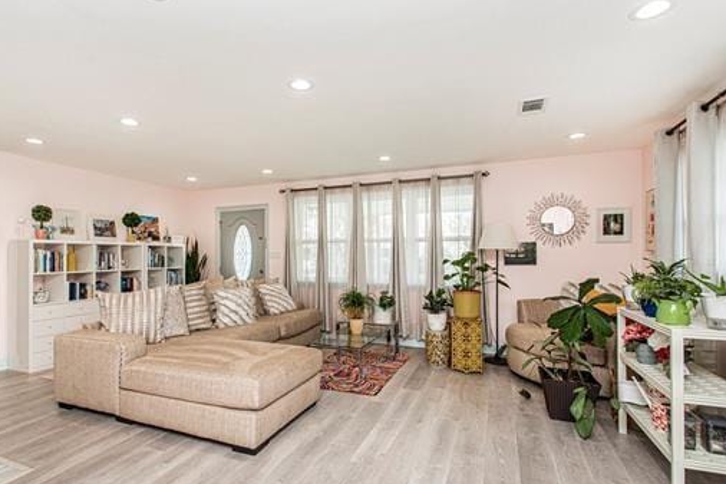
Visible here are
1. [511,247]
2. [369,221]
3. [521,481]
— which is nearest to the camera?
[521,481]

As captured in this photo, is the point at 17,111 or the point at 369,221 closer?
the point at 17,111

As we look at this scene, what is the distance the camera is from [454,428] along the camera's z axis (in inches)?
104

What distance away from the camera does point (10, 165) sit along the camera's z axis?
152 inches

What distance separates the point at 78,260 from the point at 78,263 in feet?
0.13

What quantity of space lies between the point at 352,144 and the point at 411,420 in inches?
102

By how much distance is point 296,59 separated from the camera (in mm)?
2121

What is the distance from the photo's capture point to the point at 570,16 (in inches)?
72.6

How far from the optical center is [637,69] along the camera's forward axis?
2405 millimetres

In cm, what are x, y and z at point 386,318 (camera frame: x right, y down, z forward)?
(29, 101, 487)

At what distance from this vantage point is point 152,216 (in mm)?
5514

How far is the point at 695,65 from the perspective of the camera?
238cm

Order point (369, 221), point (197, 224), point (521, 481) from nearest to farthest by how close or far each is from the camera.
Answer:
point (521, 481) → point (369, 221) → point (197, 224)

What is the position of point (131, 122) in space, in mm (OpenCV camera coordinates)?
(-1969, -1000, 3042)

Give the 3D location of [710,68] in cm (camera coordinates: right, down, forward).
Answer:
(207, -103, 242)

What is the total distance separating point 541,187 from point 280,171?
3.23 meters

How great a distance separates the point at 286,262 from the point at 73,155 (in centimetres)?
285

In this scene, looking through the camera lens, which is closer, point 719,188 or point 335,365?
point 719,188

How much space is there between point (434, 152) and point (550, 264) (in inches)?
76.2

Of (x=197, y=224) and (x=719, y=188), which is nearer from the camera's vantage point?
(x=719, y=188)

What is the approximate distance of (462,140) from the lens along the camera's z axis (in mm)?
3780

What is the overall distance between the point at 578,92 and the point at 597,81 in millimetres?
180

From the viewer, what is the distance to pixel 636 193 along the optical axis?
14.2 feet
